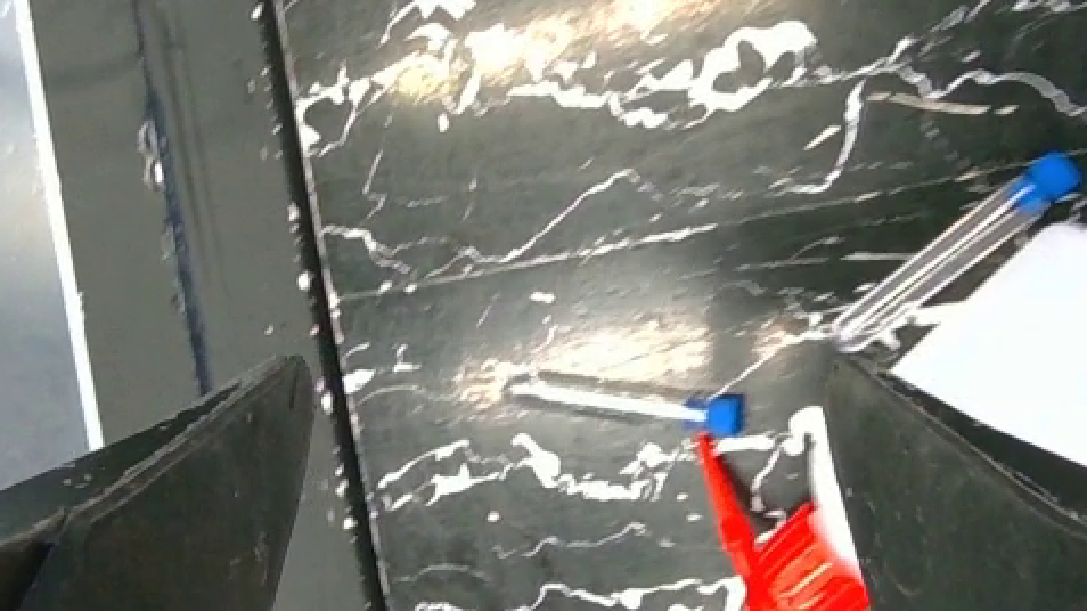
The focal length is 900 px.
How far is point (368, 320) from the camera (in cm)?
35.5
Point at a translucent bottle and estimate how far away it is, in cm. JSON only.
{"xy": [1051, 176], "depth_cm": 26.7}
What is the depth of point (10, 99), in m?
0.409
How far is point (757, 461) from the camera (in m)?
0.307
